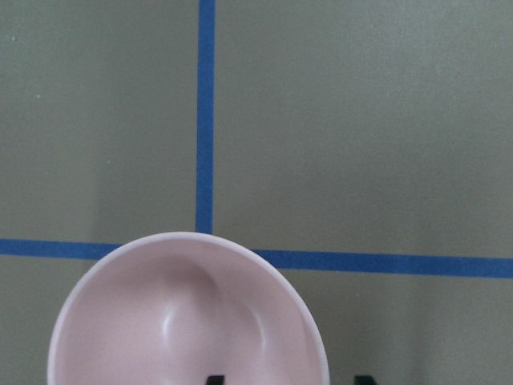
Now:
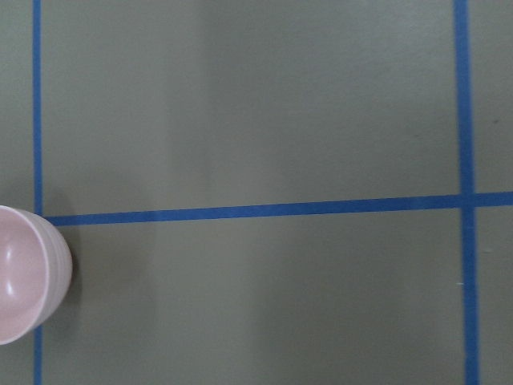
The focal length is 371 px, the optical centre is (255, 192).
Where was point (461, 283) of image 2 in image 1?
out of view
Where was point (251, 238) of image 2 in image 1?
out of view
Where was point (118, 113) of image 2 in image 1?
[374, 78]
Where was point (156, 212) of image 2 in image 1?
[450, 260]
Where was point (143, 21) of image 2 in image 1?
out of view
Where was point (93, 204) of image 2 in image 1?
[317, 234]
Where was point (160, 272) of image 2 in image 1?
[455, 369]
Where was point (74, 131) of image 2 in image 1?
[283, 103]
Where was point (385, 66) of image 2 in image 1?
out of view
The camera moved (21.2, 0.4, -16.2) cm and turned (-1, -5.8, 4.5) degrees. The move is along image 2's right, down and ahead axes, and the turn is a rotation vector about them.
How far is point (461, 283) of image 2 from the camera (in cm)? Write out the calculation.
In image 1: out of view, so can't triangulate
Estimated depth ≈ 27.5 cm
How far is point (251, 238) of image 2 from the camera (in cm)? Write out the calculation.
In image 1: out of view, so can't triangulate
Estimated depth ≈ 31.8 cm
